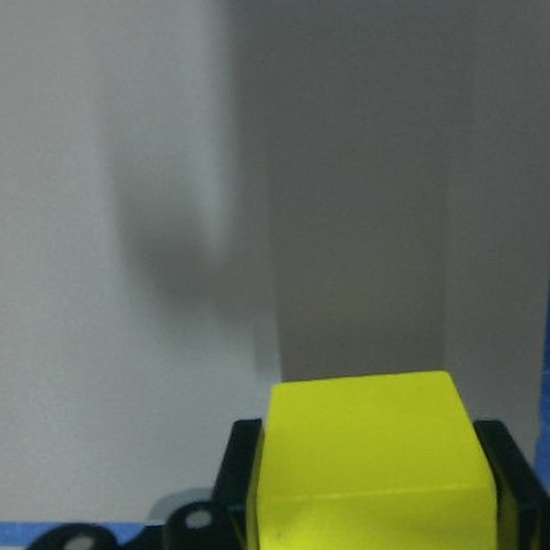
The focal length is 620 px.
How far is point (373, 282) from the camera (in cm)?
18.6
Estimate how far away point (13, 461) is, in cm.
20.2
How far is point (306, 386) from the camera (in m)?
0.17
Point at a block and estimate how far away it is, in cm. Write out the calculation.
Location: (373, 464)
Edges: (260, 460), (485, 460)
Apparent size = 485 - 260 = 225 px
Physical size ≈ 5.0 cm
Depth = focal length · physical size / apparent size = 620 · 5.0 / 225 = 13.8 cm
